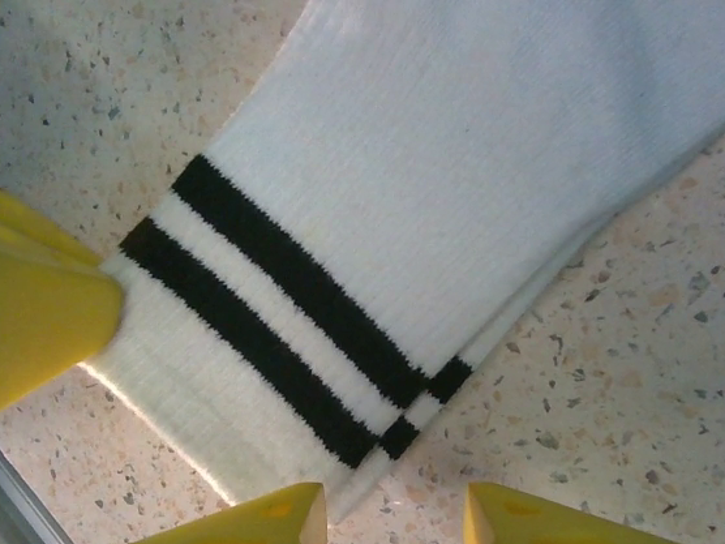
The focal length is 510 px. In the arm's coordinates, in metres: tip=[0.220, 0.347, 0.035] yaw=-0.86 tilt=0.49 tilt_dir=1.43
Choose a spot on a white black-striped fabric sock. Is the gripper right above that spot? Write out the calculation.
White black-striped fabric sock: pixel (424, 155)
Spot straight below the gripper: (429, 460)
Offset right in the picture ≈ 0.001 m
Offset up in the picture ≈ 0.066 m
Picture right, in the arm's axes = (cos(yaw), sin(yaw)) = (cos(-0.86), sin(-0.86)) = (0.652, -0.758)
Picture up, in the arm's axes = (-sin(yaw), cos(yaw)) = (0.758, 0.652)
Move = offset right × picture right + offset up × picture up = 0.001 × (0.652, -0.758) + 0.066 × (0.758, 0.652) = (0.051, 0.042) m
New position = tip + move = (0.220, 0.347) + (0.051, 0.042) = (0.271, 0.389) m
Length of the move = √(0.051² + 0.042²) = 0.066 m
Lined up (within 0.02 m)? 0.066 ≥ 0.02, so no
